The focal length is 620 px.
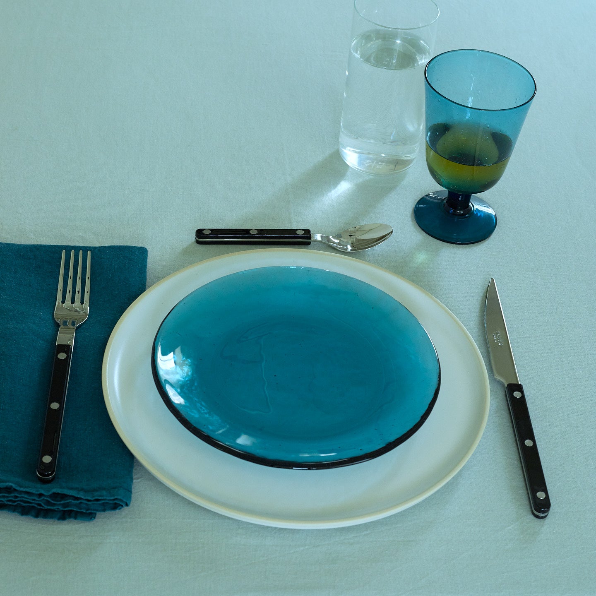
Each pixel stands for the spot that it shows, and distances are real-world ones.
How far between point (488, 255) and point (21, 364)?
531 mm

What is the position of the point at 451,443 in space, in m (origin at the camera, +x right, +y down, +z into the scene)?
(0.13, 0.12, 0.52)

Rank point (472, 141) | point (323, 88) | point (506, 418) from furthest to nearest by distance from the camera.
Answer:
point (323, 88)
point (472, 141)
point (506, 418)

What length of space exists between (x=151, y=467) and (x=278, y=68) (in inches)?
30.2

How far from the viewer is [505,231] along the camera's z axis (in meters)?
0.79

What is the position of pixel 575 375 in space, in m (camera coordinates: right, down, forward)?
(0.28, 0.08, 0.63)

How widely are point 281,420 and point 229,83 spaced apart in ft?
2.20

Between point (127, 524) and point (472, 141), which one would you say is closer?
point (127, 524)

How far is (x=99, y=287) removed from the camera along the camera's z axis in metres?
0.65

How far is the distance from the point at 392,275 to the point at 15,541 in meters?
0.43

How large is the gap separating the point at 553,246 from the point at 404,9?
0.39 m

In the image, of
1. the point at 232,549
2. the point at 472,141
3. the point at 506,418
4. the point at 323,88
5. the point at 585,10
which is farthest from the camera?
the point at 585,10

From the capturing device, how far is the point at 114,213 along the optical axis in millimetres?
782

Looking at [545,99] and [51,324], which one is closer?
[51,324]

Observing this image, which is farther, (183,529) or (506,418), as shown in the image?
(506,418)

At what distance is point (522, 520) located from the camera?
0.51 m

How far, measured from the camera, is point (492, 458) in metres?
0.55

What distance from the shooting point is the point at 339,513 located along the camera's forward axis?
1.56 ft

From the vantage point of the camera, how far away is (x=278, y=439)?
49 cm

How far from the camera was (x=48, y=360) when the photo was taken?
0.58m

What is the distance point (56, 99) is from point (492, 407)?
78cm

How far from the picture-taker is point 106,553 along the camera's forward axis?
47 cm

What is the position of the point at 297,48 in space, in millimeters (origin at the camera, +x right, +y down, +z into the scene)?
(0, -438, 1095)
